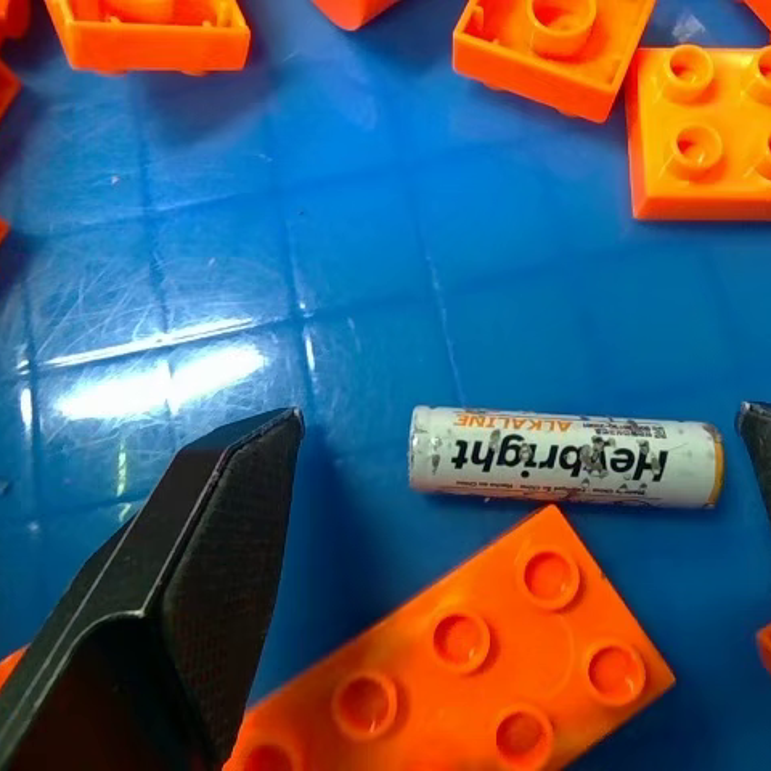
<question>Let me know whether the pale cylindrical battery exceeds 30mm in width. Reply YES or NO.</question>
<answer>NO</answer>
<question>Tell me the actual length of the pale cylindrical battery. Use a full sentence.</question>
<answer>Lengthwise, the pale cylindrical battery comes in at around 49mm.</answer>
